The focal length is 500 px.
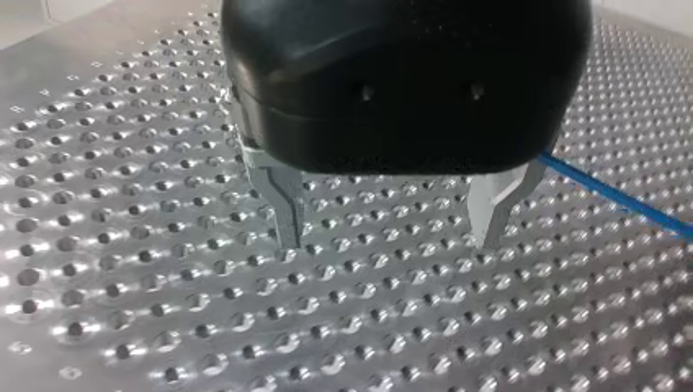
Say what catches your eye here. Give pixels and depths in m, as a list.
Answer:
- table [123, 286]: 0.198 m

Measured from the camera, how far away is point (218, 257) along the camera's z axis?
21.9 cm

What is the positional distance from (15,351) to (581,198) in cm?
30.5

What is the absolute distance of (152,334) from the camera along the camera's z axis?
0.187 metres

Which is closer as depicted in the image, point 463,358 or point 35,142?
point 463,358

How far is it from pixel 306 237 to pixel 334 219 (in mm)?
20

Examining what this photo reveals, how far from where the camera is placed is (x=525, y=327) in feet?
0.755

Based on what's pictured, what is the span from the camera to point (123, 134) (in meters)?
0.263

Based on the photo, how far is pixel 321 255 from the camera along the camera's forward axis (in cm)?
23.3

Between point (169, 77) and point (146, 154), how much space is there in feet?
0.250

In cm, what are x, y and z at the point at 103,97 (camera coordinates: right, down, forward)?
(-14.0, -6.4, 28.1)

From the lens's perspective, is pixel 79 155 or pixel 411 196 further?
pixel 411 196

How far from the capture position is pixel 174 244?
21.9 cm

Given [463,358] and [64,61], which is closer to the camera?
[463,358]

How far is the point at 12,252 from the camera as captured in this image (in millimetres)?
198

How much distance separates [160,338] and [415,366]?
3.93 inches

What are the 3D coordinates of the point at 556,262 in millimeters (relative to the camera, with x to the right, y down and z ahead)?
(110, 27, 269)

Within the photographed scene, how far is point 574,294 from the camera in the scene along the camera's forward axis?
253 millimetres
